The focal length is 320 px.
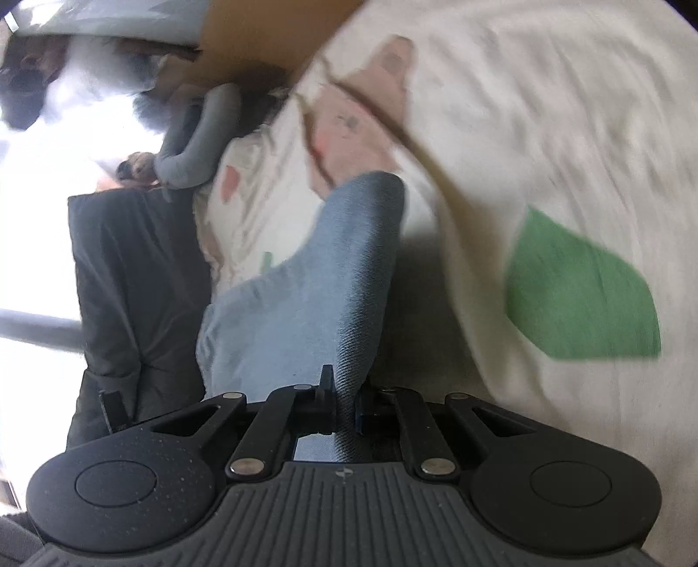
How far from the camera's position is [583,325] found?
98mm

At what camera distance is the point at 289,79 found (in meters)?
0.58

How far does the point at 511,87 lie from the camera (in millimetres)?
127

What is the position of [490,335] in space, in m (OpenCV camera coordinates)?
(0.062, 0.016, 0.131)

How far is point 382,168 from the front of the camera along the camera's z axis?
0.737 feet

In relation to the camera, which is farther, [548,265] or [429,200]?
[429,200]

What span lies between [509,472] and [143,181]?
3.173 feet

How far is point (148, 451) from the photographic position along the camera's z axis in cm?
5.5

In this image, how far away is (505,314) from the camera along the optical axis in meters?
0.13

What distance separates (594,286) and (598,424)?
5.1cm

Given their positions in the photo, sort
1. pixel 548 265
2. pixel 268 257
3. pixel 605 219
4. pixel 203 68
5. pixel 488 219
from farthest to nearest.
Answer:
pixel 203 68, pixel 268 257, pixel 488 219, pixel 548 265, pixel 605 219

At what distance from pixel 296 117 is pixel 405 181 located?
11.50 inches

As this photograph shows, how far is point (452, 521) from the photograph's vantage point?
0.04 meters

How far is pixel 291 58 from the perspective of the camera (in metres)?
0.53

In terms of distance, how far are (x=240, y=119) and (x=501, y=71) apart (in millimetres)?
604

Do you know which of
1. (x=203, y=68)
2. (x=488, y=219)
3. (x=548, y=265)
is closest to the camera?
(x=548, y=265)

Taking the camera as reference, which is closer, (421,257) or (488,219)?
(488,219)

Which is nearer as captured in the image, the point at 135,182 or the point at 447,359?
the point at 447,359

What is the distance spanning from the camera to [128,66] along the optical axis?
46.5cm

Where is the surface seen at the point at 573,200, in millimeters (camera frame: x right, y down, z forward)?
(89, -39, 102)

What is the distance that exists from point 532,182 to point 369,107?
0.597 feet

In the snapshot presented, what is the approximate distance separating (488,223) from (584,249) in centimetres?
5.1

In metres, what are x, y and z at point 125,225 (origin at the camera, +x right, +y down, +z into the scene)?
(-0.570, -0.185, 0.679)
